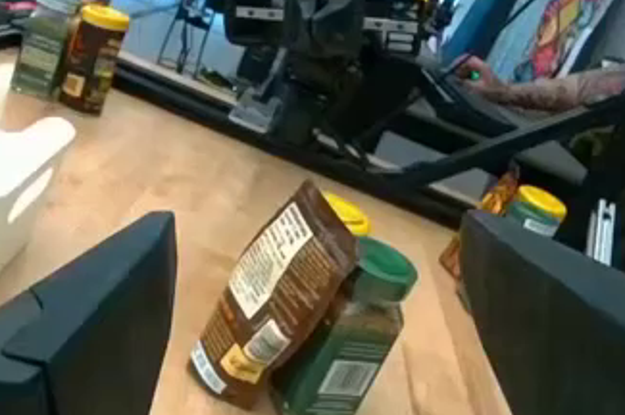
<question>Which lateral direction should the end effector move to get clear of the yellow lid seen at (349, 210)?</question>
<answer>left</answer>
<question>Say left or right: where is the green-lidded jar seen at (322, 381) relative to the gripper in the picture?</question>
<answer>right</answer>
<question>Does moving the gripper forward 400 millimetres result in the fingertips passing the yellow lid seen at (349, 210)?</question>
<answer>yes</answer>
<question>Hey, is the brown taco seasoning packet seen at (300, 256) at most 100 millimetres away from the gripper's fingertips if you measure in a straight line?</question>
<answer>no</answer>
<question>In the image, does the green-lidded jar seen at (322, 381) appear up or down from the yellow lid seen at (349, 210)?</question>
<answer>down</answer>
